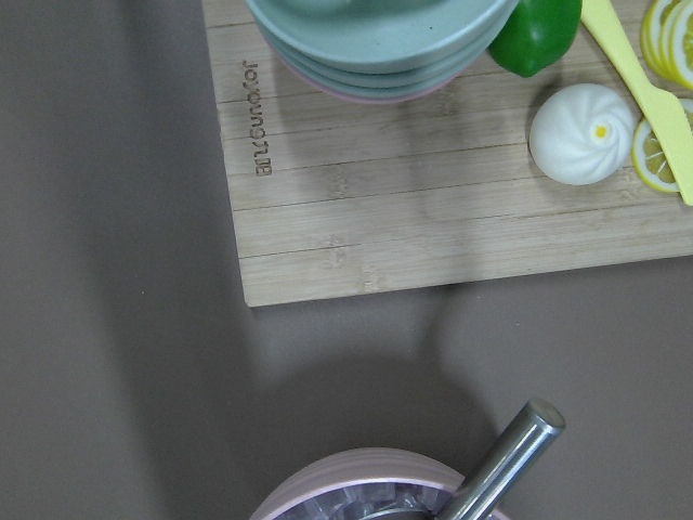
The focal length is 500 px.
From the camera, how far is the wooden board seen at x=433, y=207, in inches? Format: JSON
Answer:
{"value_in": 13}
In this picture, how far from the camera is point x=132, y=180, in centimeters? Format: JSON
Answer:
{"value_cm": 33}
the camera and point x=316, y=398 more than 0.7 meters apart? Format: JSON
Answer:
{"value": false}
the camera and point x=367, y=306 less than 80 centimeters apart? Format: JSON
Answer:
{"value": true}
